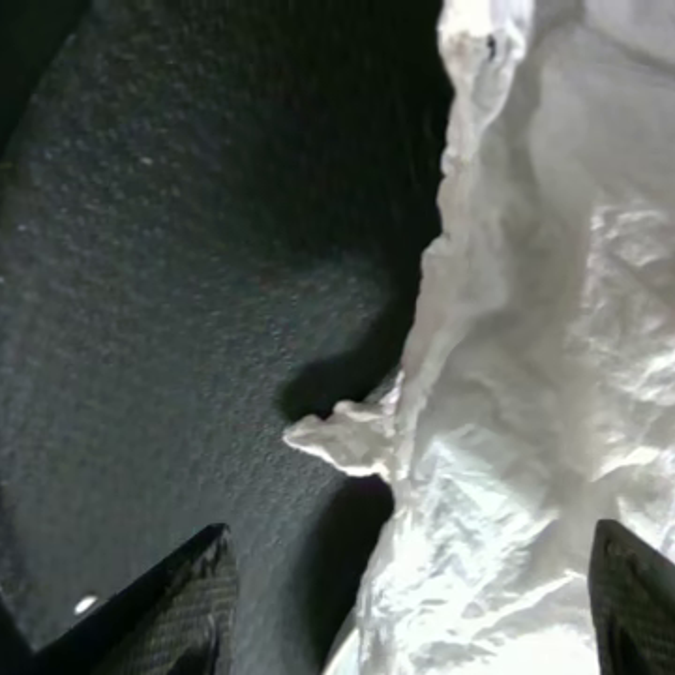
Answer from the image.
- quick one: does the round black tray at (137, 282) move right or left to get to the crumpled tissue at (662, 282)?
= right
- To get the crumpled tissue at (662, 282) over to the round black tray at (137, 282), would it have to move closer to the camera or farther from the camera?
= farther
